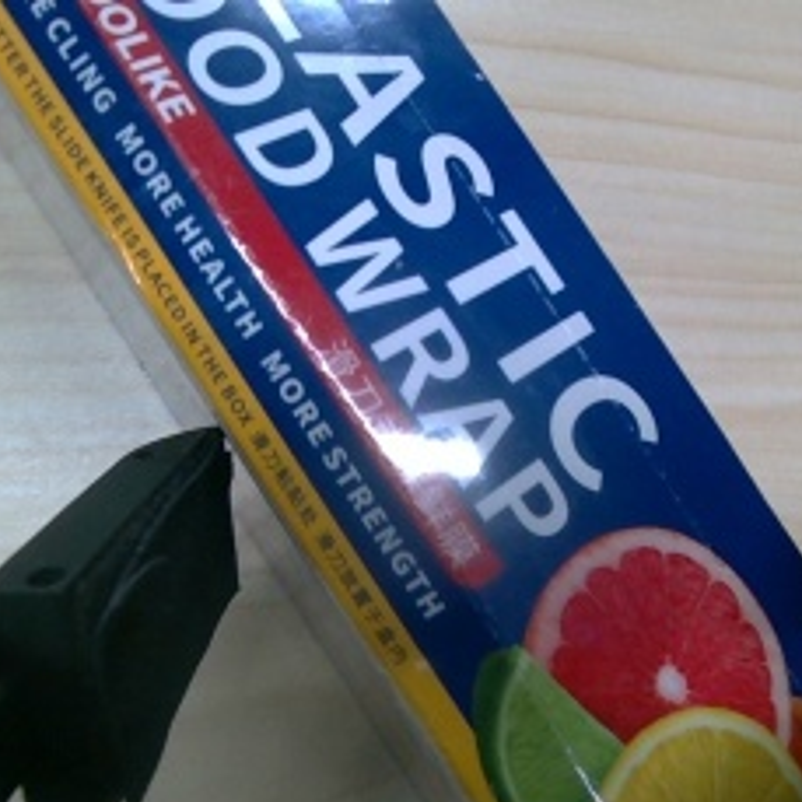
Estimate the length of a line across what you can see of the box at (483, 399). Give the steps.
True size ≈ 4.8 cm
Edge pixels: (289, 527), (634, 301)
Apparent size = √((634 - 289)² + (527 - 301)²) = 412 px
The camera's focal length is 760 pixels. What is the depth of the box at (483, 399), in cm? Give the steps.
Distance = focal length · true size / apparent size = 760 · 4.8 / 412 = 8.9 cm
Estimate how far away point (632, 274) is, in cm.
15.8
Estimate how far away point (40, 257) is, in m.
0.128
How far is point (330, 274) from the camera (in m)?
0.087
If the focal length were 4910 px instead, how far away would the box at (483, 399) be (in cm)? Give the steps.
Distance = focal length · true size / apparent size = 4910 · 4.8 / 412 = 57.2 cm
